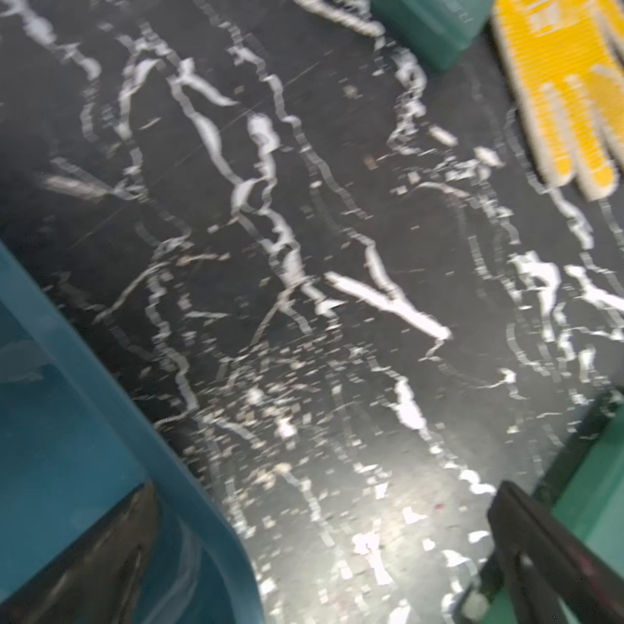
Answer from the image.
the yellow glove @ (x=574, y=92) lateral displacement: 18 centimetres to the right
the yellow glove @ (x=574, y=92) distance from lens: 25 centimetres
the yellow glove @ (x=574, y=92) above/below tool axis (wrist cam): 10 centimetres up
